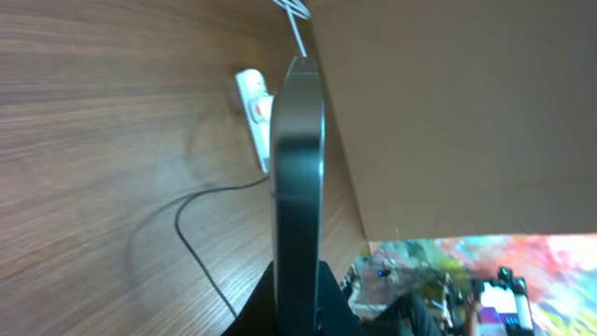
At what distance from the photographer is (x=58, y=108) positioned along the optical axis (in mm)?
330

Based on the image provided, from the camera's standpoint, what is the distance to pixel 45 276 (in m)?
0.300

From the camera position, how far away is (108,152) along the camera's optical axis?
0.368 meters

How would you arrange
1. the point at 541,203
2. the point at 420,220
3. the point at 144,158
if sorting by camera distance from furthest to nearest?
1. the point at 420,220
2. the point at 541,203
3. the point at 144,158

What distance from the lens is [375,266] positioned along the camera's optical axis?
105.23 inches

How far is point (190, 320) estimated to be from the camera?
0.427m

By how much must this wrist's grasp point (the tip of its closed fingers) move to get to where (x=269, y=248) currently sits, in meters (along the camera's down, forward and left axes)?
(0.123, 0.498, 0.058)

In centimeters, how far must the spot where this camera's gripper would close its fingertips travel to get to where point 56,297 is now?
33.8

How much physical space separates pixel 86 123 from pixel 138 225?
0.138 meters

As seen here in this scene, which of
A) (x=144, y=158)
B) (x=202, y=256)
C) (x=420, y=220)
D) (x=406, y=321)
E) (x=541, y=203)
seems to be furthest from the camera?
(x=406, y=321)

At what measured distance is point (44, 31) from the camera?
0.331m

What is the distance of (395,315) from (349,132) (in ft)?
4.075

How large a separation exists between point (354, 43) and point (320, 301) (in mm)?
890

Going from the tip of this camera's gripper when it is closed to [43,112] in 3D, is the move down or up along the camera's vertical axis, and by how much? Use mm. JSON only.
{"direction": "up", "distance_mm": 94}

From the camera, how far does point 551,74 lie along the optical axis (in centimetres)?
66.6

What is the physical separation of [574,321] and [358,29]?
260.2cm

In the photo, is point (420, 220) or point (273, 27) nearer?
point (273, 27)

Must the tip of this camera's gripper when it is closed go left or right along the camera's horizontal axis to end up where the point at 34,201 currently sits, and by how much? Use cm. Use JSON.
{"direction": "left", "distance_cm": 26.7}

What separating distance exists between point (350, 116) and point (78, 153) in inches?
28.66

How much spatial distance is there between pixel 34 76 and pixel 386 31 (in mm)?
759

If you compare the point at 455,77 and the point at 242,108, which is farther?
the point at 455,77

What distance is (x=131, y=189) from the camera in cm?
38.6

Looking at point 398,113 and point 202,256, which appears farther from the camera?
point 398,113

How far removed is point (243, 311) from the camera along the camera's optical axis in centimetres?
6.2

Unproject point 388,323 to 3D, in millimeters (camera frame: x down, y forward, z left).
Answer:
(822, 1595, -475)

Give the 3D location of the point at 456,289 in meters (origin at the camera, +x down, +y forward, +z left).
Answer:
(0.871, 2.156, -1.133)

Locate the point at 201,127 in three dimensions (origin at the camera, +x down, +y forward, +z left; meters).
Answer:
(-0.068, 0.496, 0.160)
